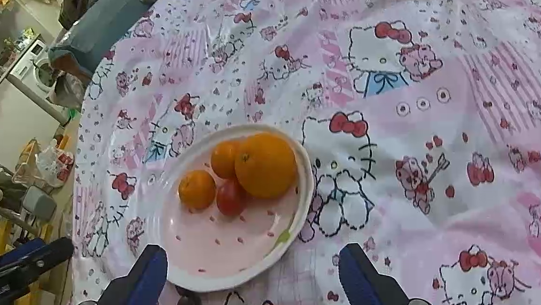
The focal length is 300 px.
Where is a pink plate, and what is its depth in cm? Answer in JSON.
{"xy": [216, 256], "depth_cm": 29.6}
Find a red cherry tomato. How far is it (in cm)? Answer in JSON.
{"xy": [230, 196], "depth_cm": 30.2}
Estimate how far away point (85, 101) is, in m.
0.53
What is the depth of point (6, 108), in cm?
182.2
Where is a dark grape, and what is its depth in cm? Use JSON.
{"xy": [188, 304], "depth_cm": 27.2}
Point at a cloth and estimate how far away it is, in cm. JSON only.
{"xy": [455, 141], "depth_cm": 21.7}
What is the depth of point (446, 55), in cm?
24.6
